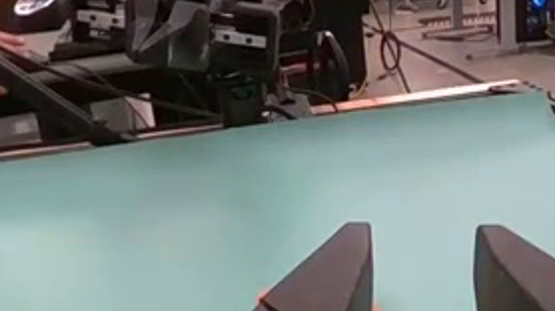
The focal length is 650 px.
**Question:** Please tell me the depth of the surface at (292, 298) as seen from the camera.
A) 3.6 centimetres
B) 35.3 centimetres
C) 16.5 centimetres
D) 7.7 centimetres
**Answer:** D

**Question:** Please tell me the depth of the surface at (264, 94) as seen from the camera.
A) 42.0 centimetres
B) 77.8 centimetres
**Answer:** B

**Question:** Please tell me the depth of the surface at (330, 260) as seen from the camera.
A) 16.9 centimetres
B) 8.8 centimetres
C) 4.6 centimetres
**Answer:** B

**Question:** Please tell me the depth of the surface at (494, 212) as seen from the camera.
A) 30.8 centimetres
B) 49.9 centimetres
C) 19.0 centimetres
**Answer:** B

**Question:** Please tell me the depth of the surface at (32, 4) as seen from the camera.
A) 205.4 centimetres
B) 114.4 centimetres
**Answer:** B

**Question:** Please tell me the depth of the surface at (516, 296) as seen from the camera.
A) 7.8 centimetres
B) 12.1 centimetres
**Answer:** A

